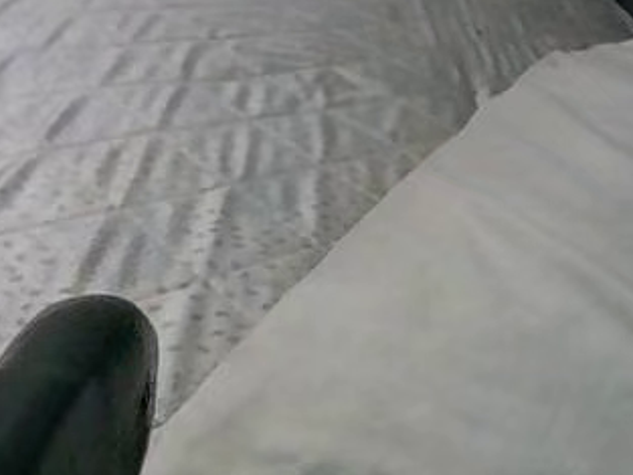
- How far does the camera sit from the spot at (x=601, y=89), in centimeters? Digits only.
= 52.6
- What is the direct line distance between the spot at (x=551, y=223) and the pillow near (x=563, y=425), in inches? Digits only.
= 4.2
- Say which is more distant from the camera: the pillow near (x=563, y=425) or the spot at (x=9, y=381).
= pillow near (x=563, y=425)
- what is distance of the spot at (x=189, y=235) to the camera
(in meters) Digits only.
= 0.595
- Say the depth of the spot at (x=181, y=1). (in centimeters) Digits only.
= 102.7
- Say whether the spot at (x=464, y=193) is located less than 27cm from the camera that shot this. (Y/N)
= N.
